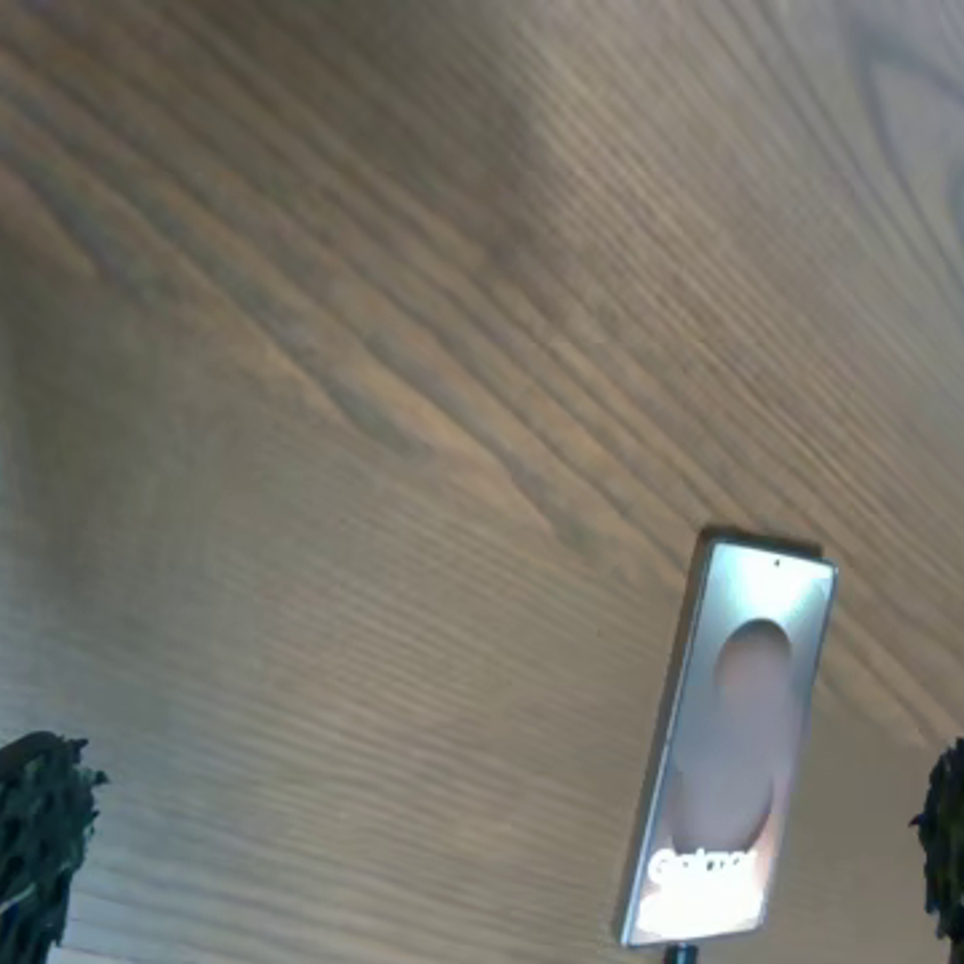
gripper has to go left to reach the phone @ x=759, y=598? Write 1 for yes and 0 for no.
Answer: 0
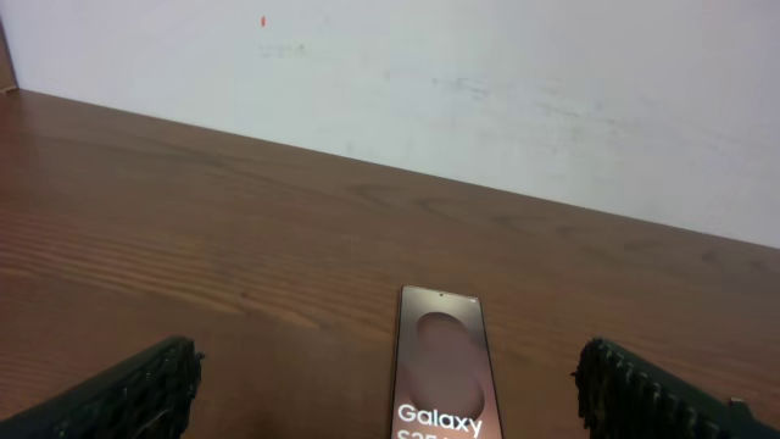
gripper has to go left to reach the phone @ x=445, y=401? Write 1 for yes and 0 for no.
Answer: 0
